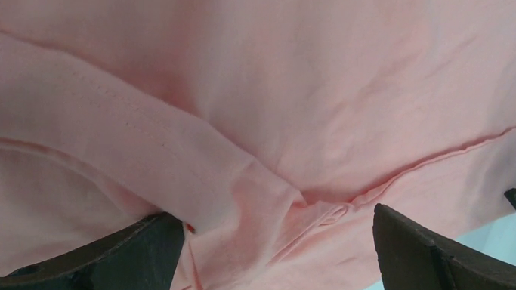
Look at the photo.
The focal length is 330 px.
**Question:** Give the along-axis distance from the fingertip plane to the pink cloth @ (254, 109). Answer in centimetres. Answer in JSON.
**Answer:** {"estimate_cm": 4.6}

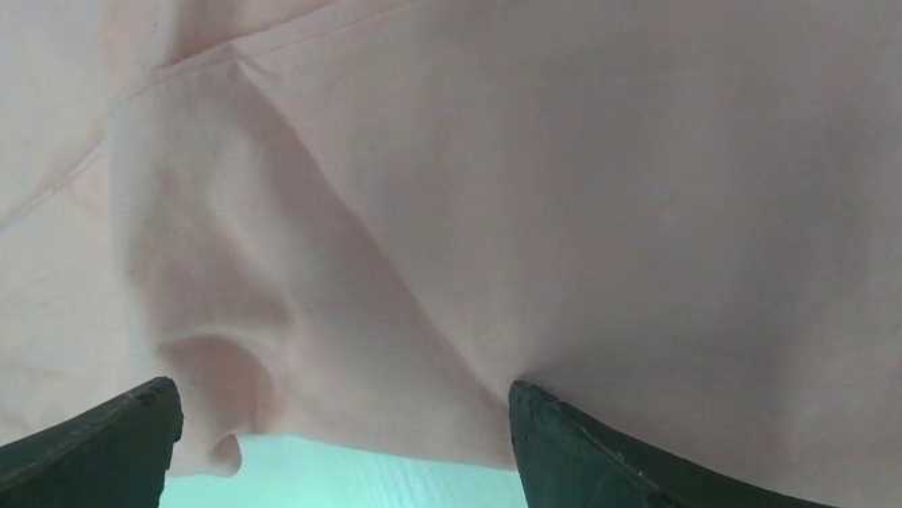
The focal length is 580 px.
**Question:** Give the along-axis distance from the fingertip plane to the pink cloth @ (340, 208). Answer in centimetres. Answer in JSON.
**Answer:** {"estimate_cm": 2.9}

